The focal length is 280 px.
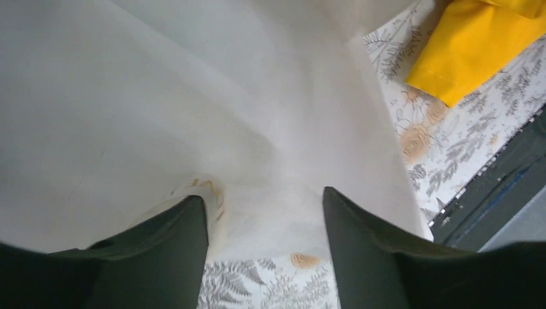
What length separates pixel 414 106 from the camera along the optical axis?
249 mm

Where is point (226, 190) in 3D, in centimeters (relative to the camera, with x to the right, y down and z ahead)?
(-3.8, 2.7, 22.3)

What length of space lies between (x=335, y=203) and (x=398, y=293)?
0.064 metres

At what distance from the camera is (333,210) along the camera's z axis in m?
0.128

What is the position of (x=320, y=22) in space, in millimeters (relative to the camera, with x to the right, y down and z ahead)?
(33, -95, 193)

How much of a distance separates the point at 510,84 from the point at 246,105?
26.9 cm

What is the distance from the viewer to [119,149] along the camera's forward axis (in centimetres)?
18.7

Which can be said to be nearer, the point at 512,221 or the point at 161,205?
the point at 161,205

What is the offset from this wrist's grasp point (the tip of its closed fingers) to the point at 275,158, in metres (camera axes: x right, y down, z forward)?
(0.003, -0.018, 0.075)

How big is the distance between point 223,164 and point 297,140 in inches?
2.45

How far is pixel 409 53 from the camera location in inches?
8.90

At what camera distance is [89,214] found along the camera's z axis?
198 millimetres

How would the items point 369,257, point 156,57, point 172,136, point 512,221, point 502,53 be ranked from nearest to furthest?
point 369,257 < point 156,57 < point 172,136 < point 502,53 < point 512,221

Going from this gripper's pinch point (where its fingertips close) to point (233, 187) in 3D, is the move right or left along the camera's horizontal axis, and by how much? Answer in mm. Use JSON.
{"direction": "left", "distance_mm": 31}

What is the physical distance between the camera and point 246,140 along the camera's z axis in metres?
0.212

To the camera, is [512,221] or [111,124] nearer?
[111,124]

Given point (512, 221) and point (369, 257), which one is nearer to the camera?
point (369, 257)

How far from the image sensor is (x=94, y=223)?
202 millimetres

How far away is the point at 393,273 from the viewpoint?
0.066 m

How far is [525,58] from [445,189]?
148mm

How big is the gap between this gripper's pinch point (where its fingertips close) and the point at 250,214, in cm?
9.3

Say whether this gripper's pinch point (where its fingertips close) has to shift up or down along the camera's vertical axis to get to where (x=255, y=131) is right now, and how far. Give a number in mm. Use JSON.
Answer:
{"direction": "up", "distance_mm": 38}

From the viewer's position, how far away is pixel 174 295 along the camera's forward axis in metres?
0.089

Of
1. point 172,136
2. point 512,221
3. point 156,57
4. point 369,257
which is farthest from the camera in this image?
point 512,221

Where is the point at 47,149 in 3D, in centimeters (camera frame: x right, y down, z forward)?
(-14.4, -0.5, 17.4)

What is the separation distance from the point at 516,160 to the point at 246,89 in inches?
13.31

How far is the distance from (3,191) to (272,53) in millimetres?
197
